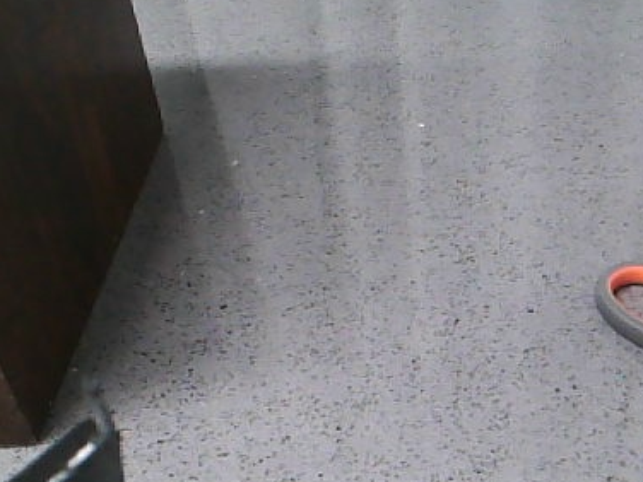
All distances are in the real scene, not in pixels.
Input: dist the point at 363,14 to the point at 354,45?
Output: 5.2 centimeters
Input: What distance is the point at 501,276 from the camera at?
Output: 40.4 centimeters
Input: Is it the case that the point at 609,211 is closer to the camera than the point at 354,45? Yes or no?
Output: Yes
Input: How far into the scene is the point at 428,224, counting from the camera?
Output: 44.2 centimeters
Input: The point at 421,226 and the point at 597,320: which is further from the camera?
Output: The point at 421,226
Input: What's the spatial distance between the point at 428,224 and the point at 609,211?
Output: 9.6 centimeters
